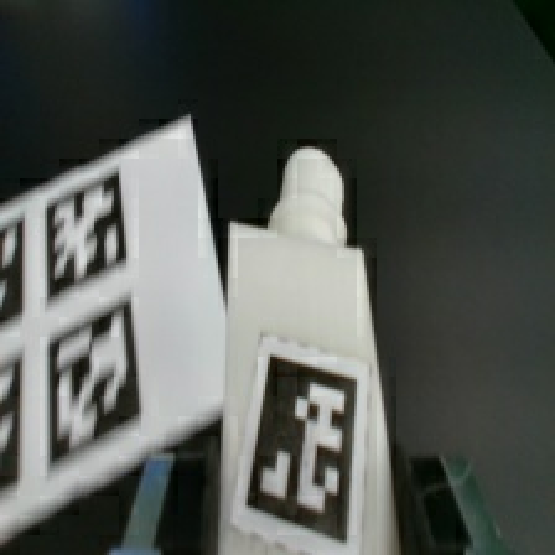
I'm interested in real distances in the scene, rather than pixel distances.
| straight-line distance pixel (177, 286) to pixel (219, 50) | 0.120 meters |
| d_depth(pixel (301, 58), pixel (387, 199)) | 0.047 meters |
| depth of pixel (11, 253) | 0.245 meters |
